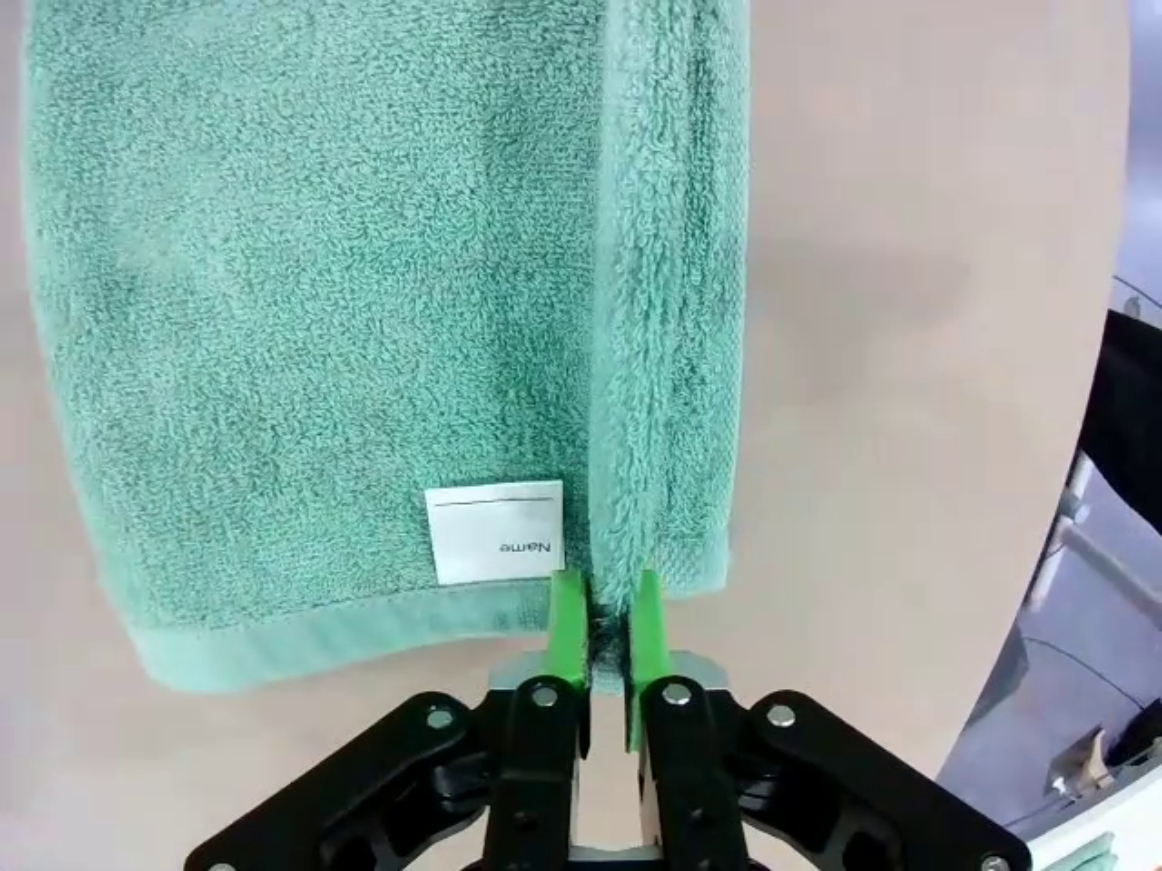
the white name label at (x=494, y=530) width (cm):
3.1
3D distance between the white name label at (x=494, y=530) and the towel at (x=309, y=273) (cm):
7.1
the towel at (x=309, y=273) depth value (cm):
12.4
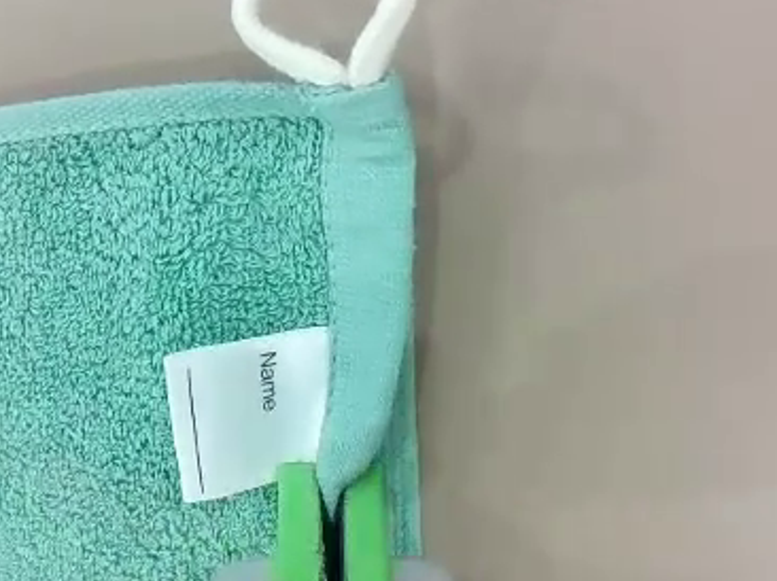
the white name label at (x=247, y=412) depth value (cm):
14.0
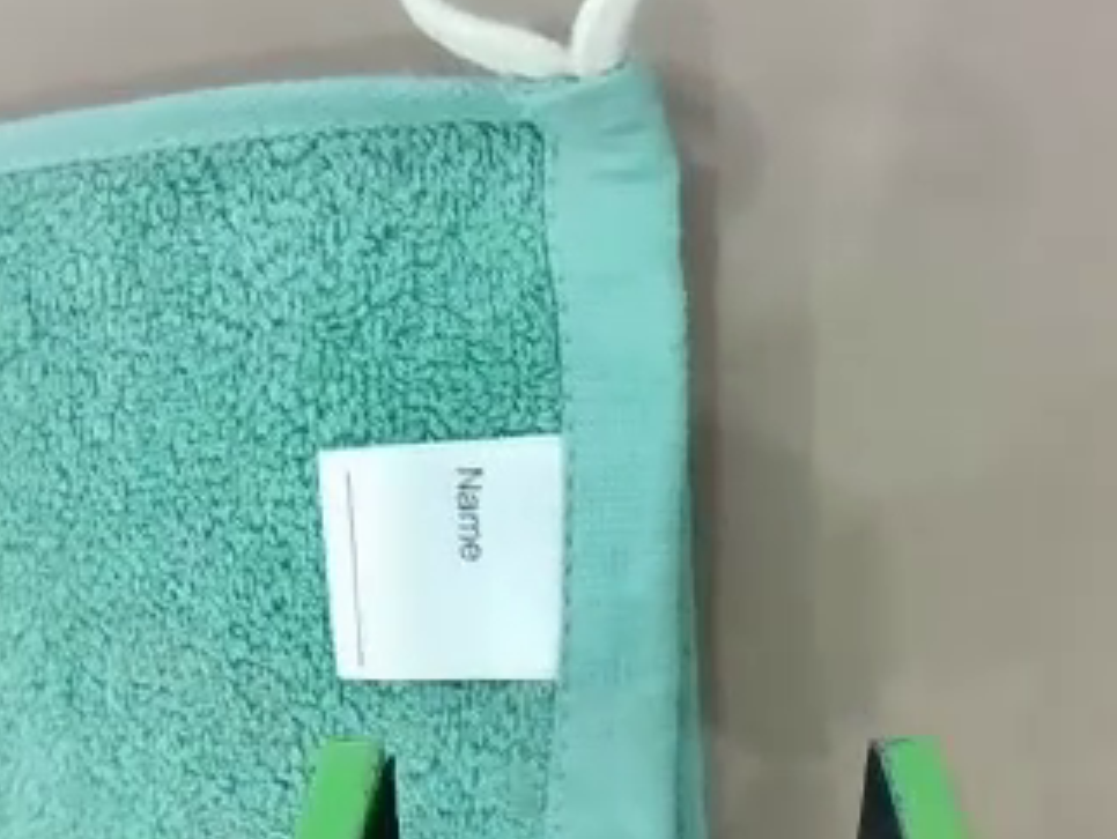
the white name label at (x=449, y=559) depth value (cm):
16.7
